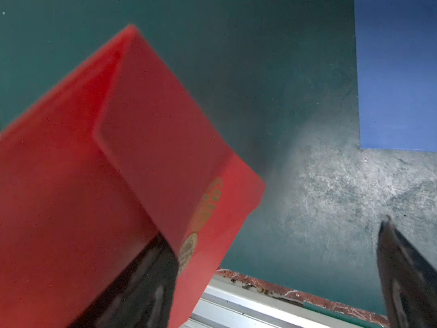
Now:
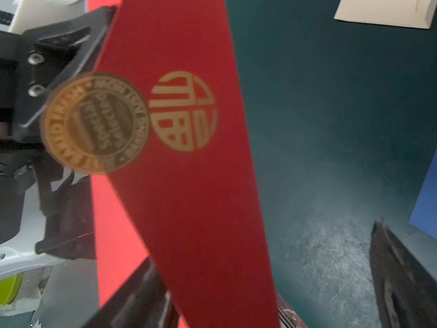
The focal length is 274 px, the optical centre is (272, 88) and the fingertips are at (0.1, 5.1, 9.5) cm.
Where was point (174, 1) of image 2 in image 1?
out of view
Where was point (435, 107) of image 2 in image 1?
[337, 16]
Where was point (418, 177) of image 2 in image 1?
[352, 98]
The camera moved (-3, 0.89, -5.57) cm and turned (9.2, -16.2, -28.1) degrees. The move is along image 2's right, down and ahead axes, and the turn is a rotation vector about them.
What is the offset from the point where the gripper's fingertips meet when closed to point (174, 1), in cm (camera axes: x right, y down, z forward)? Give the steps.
Match in image 1: out of view, so can't triangulate
Estimated depth: about 8.5 cm
Right of the camera: about -3.1 cm
Down from the camera: about -2.5 cm
Offset = (right, down, depth) - fingertips = (-3.1, -2.5, 8.5) - (0.1, 5.1, 9.5) = (-3.2, -7.6, -1.0) cm
If I closed now, would that point be between the fingertips? no
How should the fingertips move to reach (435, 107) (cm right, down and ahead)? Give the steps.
Match in image 1: (337, 16)
Lens distortion: small, but non-square pixels can throw off triangulation
Estimated depth: about 25.2 cm
Right of the camera: about 14.9 cm
Down from the camera: about 1.6 cm
Offset = (right, down, depth) - fingertips = (14.9, 1.6, 25.2) - (0.1, 5.1, 9.5) = (14.8, -3.5, 15.7) cm
If I closed now, would that point be between the fingertips? no
